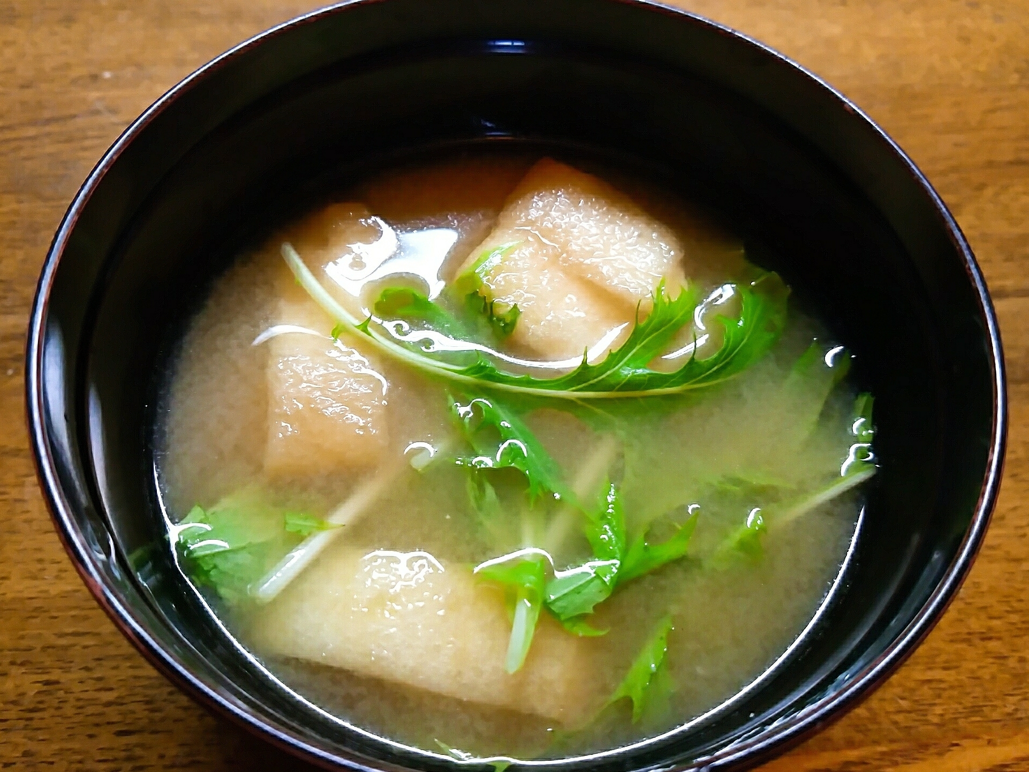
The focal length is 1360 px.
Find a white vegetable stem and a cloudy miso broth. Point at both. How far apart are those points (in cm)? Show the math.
White vegetable stem: at (323, 537), depth ≈ 17.0 cm
Cloudy miso broth: at (508, 456), depth ≈ 17.3 cm
Gap in the image plane ≈ 2.5 cm
Depth gap = 17.3 − 17.0 = 0.3 cm
Distance = √(gap in the image plane² + depth gap²) = √(2.5² + 0.3²) = 2.5 cm
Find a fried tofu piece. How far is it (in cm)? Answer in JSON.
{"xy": [424, 632], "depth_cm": 16.2}
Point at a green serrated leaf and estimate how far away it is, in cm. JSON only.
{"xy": [620, 362], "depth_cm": 17.7}
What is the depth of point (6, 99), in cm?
19.7
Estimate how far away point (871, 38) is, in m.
0.208
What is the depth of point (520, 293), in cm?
18.2
